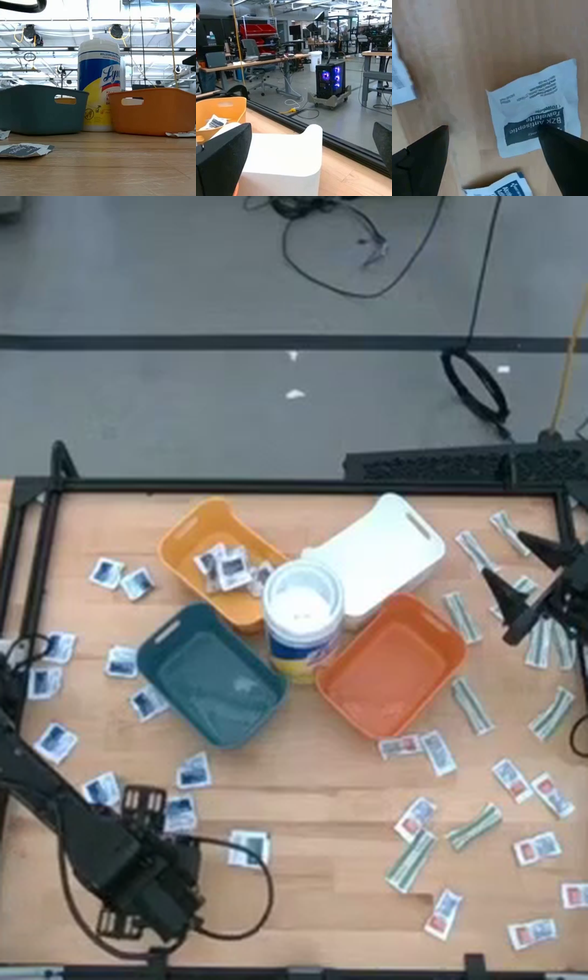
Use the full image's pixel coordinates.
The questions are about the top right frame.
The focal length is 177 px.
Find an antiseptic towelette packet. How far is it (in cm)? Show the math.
Location: (534, 113)
Endpoints: (492, 123), (577, 97)
Apparent size = √((577 - 492)² + (123 - 97)²) = 89 px
True size ≈ 4.7 cm
Depth = focal length · true size / apparent size = 177 · 4.7 / 89 = 9.3 cm
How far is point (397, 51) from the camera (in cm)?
8.5
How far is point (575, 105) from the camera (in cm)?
9.5
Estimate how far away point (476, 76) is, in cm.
8.9
